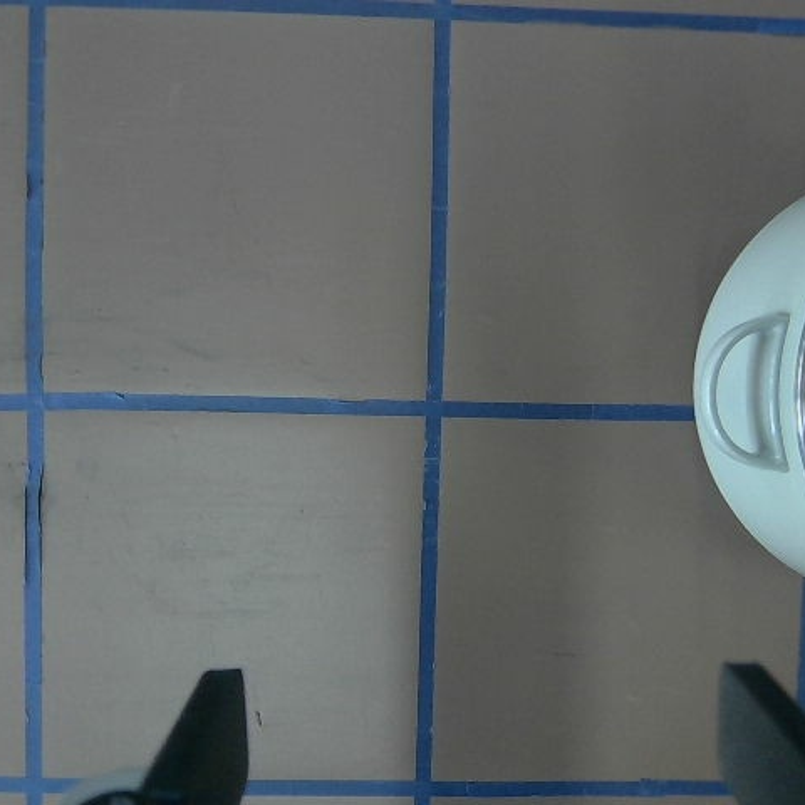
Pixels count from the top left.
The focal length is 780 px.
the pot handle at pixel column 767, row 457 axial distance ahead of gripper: 20.6 centimetres
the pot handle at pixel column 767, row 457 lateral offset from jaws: 15.3 centimetres to the right
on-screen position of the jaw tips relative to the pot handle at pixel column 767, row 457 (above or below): below
